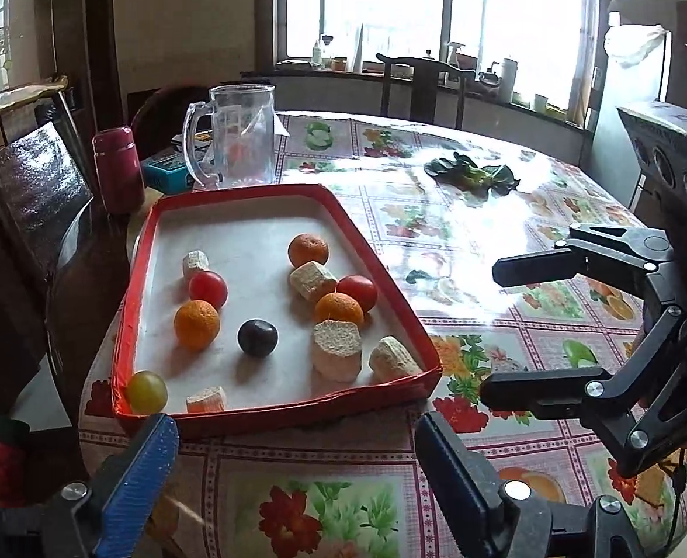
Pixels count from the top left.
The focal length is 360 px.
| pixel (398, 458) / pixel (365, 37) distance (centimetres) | 195 |
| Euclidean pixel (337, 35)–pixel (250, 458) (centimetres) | 195 |
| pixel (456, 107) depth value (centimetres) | 157 |
